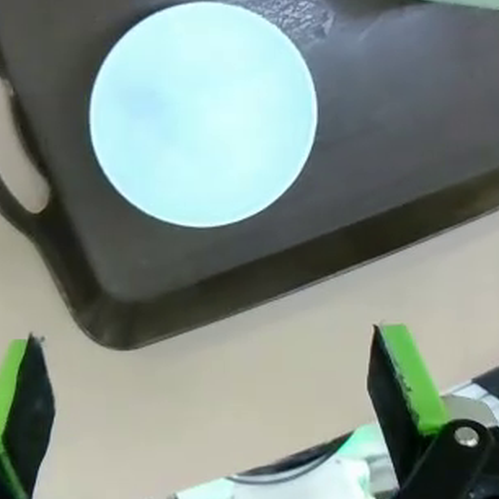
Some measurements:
Would the tray at (x=459, y=119) need to be nudged right or left to be horizontally centred in the image?
left

In the photo, does the tray at (x=459, y=119) lie right or left of the blue bowl at (x=204, y=113)?
right

Quick check: is the blue bowl at (x=204, y=113) less than 6 inches wide? Answer yes or no.
yes

